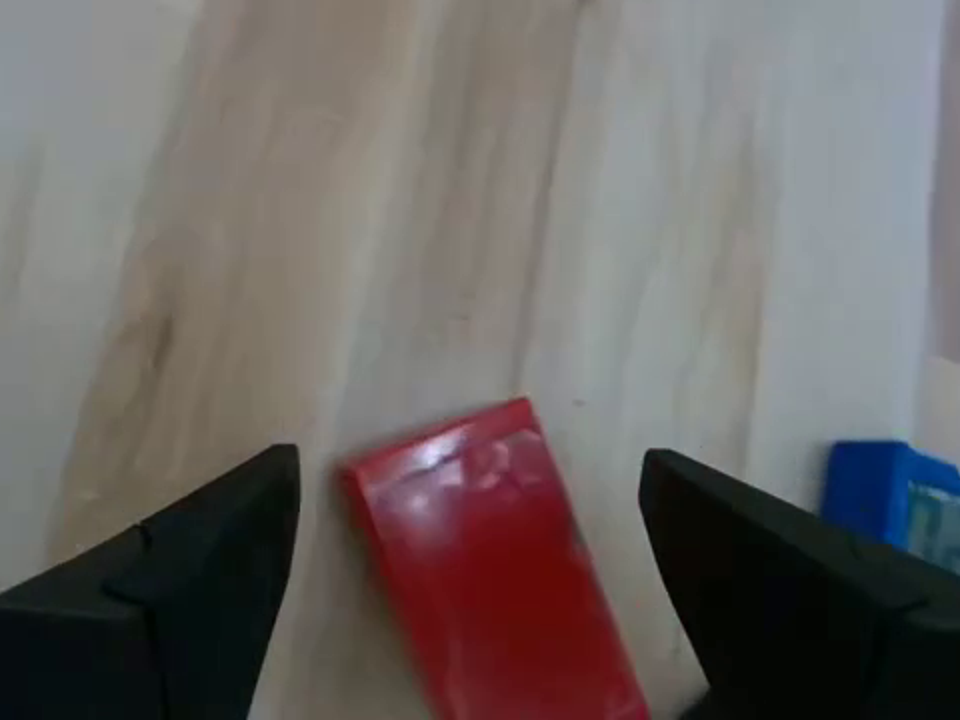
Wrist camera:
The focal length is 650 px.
end-effector offset to the red block: Right 0.2 centimeters / down 1.3 centimeters / back 0.3 centimeters.
